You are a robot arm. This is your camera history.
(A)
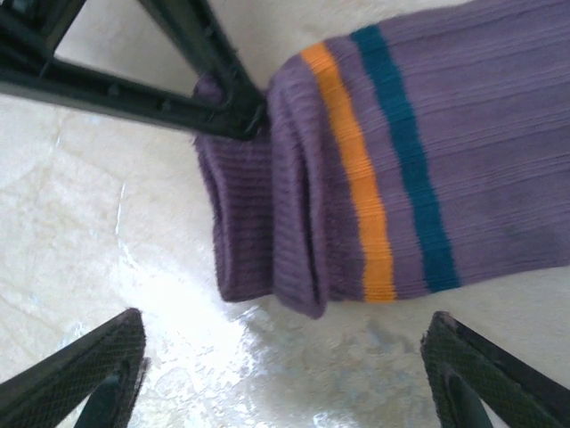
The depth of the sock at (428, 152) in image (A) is 12 centimetres.
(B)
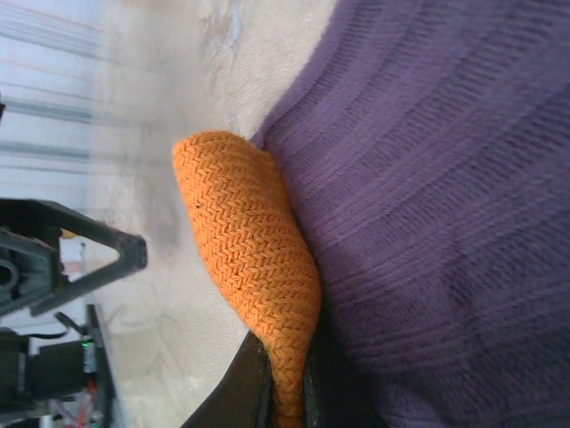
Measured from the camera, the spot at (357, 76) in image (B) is 9 centimetres away.
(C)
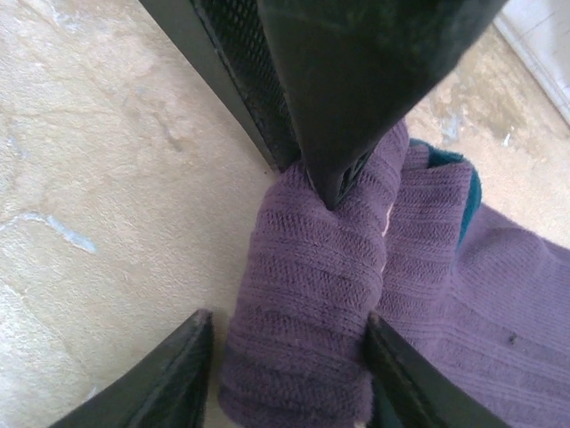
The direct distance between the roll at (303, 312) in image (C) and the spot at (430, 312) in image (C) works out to 5 centimetres.
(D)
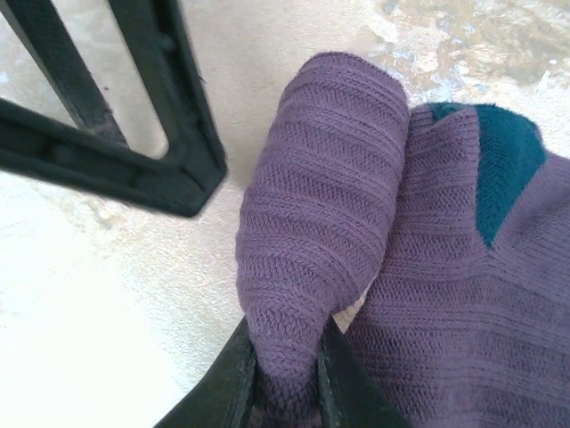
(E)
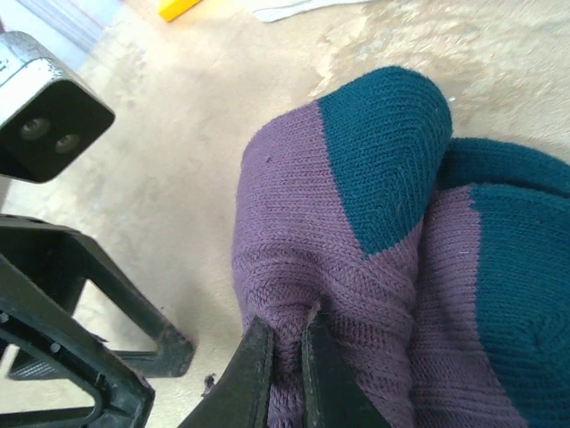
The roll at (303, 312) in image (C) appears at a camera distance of 8 centimetres.
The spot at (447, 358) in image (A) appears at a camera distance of 9 centimetres.
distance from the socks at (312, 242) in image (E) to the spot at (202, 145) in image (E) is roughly 15 centimetres
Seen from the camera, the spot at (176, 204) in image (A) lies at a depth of 14 centimetres.
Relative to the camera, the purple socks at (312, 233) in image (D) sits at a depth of 8 centimetres.
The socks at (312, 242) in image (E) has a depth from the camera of 9 centimetres.
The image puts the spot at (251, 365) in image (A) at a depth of 13 centimetres.
